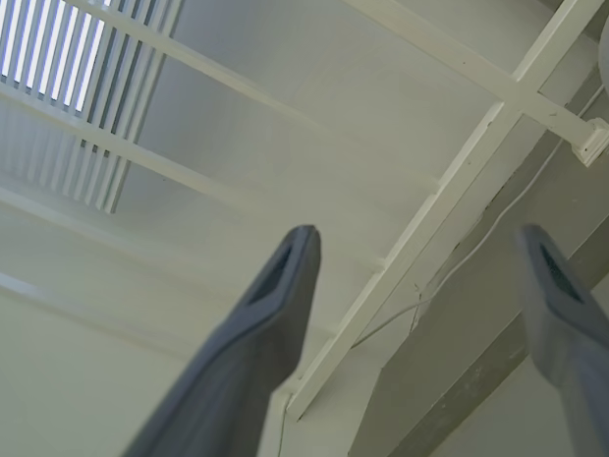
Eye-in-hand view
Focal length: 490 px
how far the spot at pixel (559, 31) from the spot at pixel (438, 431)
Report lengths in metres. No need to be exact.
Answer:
0.73 m.
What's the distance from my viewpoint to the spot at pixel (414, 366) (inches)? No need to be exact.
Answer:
40 in.
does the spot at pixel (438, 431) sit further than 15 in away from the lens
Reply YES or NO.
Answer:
YES.
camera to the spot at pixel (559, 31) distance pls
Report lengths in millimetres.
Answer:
616 mm.
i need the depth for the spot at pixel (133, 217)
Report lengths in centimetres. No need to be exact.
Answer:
114 cm.
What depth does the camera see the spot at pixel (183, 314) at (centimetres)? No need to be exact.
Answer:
109 cm.
